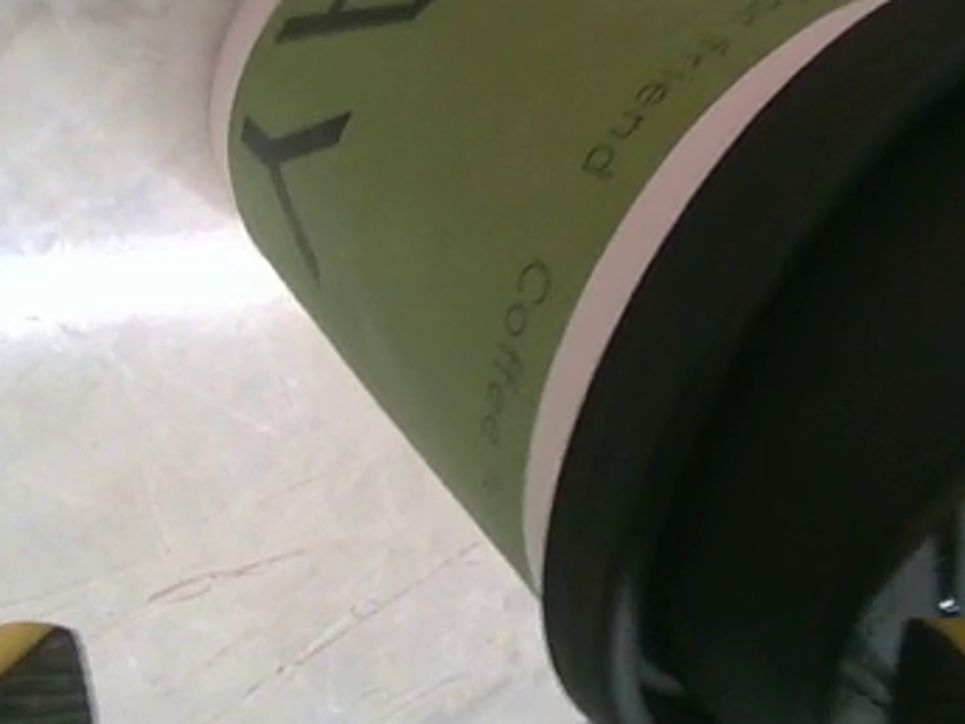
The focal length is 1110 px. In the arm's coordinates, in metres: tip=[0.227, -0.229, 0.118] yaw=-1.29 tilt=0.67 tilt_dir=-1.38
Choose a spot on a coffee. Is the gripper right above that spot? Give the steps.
Coffee: at (441, 203)
Spot straight below the gripper: (55, 238)
Offset right in the image ≈ 0.018 m
Offset up in the image ≈ 0.027 m
Image right, in the arm's axes = (cos(yaw), sin(yaw)) = (cos(-1.29), sin(-1.29)) = (0.277, -0.961)
Image up, in the arm's axes = (-sin(yaw), cos(yaw)) = (0.961, 0.277)
Move = offset right · image right + offset up · image up = 0.018 · (0.277, -0.961) + 0.027 · (0.961, 0.277) = (0.031, -0.010) m
Target = tip + move = (0.227, -0.229) + (0.031, -0.010) = (0.258, -0.239) m
Length of the move = √(0.031² + (-0.010)²) = 0.033 m
Lined up (within 0.02 m)? 0.033 ≥ 0.02, so no
